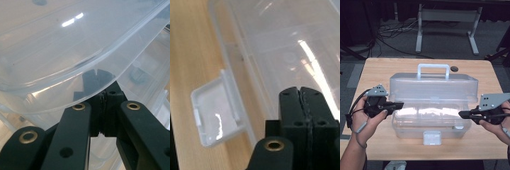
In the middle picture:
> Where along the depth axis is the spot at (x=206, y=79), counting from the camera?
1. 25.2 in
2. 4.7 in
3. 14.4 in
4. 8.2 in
3
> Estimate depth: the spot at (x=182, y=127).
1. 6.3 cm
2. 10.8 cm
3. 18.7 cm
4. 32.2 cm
4
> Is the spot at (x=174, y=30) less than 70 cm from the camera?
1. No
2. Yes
2
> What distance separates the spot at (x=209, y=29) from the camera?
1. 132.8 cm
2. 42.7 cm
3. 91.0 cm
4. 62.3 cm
2
